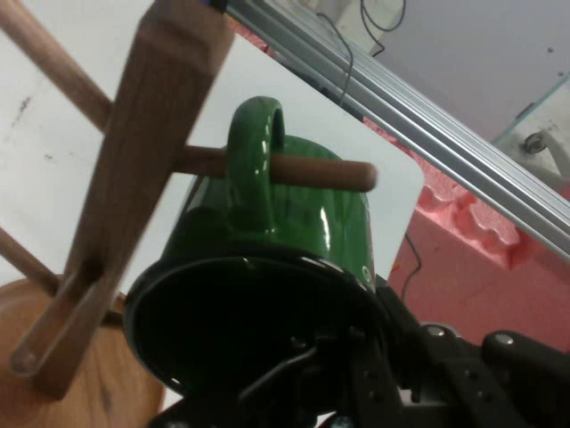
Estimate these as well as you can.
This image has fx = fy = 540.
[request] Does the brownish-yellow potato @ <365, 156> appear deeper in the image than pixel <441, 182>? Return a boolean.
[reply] no brownish-yellow potato in this image
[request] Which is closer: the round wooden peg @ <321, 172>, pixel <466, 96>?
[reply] round wooden peg @ <321, 172>
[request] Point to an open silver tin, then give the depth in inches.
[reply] not visible
